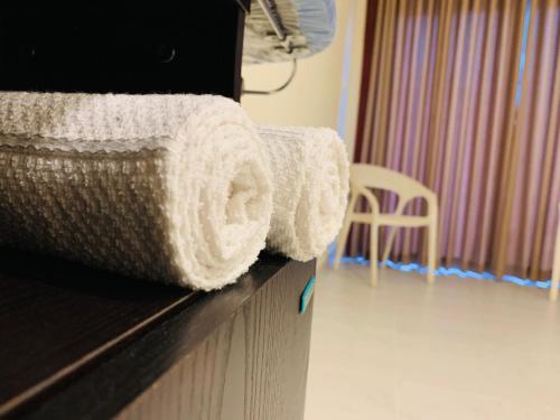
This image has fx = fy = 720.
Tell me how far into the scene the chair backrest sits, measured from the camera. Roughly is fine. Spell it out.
Four hundred seventy-eight centimetres
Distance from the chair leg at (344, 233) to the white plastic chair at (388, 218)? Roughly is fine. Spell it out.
Thirty-six centimetres
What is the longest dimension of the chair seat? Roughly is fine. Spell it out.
Forty-eight centimetres
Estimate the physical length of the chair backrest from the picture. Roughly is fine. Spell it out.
Fifty-seven centimetres
